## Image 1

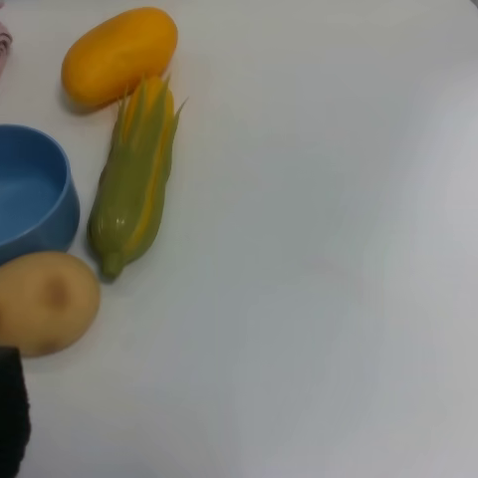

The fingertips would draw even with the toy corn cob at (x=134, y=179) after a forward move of 32.0 centimeters.
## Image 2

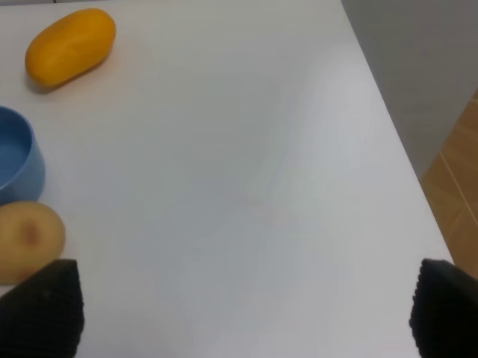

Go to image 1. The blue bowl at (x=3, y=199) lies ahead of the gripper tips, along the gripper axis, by 34.9 centimeters.
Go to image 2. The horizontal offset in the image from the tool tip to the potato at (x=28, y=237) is 16.4 centimeters left.
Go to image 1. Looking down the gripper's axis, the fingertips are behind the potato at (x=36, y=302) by 21.8 centimeters.
